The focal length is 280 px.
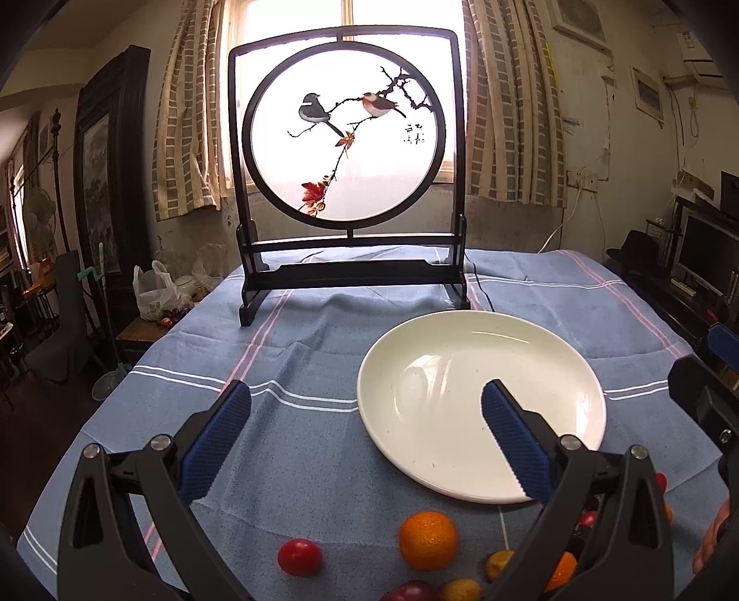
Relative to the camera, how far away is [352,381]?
1.004 feet

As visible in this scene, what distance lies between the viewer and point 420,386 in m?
0.28

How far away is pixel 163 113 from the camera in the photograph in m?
0.70

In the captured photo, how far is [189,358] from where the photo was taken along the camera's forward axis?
1.072 ft

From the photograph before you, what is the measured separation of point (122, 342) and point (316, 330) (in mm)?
1108

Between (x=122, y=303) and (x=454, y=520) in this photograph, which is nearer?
(x=454, y=520)

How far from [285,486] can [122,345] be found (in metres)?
1.21

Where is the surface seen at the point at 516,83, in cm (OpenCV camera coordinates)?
(53.4, -78.1, 66.9)

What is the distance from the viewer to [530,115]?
708mm

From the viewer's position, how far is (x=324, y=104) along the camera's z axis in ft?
1.09

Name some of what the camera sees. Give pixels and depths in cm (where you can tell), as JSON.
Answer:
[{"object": "bird screen", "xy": [344, 139], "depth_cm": 36.0}, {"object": "red fruit", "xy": [299, 556]}]

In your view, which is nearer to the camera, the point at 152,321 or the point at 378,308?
the point at 378,308

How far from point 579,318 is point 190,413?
0.57 metres

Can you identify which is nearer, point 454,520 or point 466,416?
point 454,520

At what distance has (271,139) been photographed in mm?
348

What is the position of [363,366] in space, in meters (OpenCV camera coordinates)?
(-0.002, 0.061, 0.272)

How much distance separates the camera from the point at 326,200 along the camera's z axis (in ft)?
1.32

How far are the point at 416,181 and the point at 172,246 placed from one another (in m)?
1.36
